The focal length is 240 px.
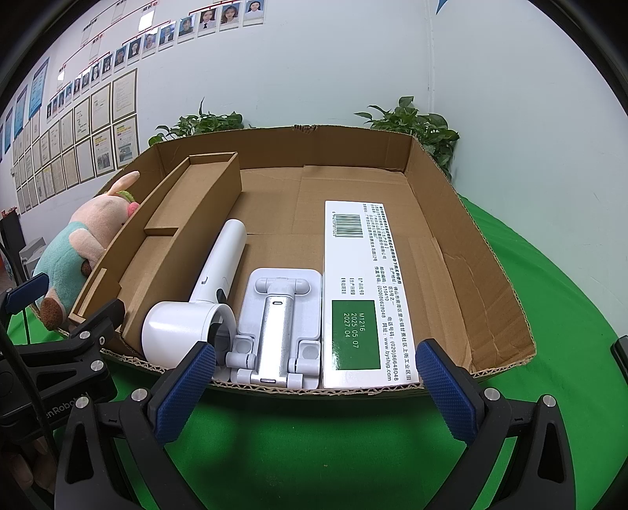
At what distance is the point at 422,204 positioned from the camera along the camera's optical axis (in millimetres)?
294

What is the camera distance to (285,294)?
0.616 ft

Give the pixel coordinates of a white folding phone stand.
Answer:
(279, 326)

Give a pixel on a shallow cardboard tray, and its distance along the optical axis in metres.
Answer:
(487, 253), 0.167 metres

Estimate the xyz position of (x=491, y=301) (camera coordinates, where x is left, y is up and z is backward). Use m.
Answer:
(-0.146, -0.023, -0.159)

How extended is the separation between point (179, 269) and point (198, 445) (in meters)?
0.139

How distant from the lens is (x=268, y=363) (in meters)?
0.146

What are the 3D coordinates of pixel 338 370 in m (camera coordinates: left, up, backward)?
(-0.015, -0.064, -0.150)

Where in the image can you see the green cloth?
(314, 451)

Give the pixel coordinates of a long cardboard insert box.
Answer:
(173, 235)

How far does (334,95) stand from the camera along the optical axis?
90.1 centimetres

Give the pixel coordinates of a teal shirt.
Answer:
(72,254)

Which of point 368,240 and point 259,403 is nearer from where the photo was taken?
point 259,403

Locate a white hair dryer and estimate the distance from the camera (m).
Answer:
(204, 290), 0.170 m

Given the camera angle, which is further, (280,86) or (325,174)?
(280,86)

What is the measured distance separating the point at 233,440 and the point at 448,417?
0.441 ft

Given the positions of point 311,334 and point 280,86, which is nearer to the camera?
point 311,334

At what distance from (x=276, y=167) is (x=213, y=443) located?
36.9cm

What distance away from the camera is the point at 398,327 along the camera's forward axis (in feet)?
0.567

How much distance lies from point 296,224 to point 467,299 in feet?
0.643

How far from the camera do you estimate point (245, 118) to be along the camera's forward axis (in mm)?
984

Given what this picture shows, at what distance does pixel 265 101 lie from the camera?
933mm

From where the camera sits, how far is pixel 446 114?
71.2 centimetres
